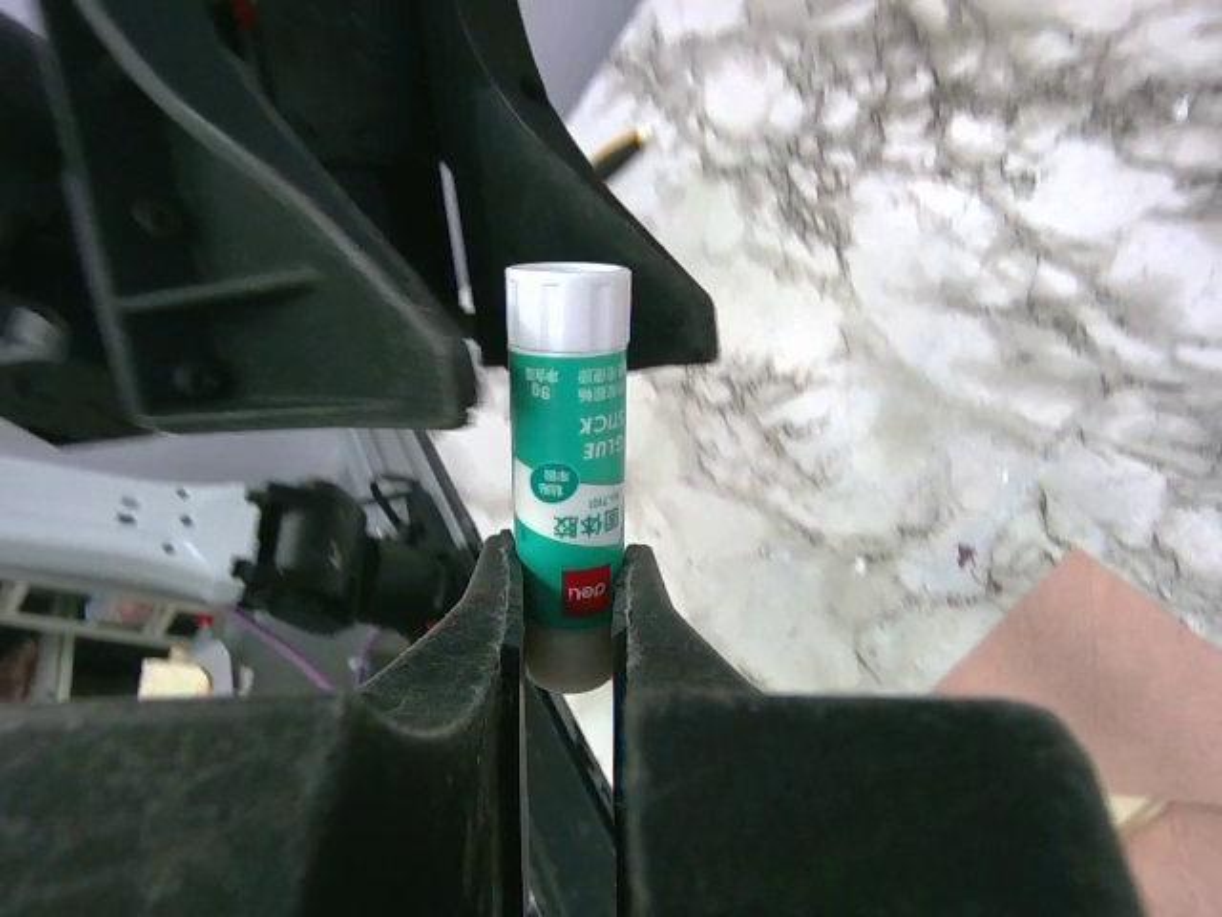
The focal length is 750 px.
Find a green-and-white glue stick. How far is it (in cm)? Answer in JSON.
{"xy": [568, 459], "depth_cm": 11.6}
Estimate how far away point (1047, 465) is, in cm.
29.0
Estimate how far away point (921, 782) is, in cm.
3.2
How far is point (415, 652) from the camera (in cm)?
9.2
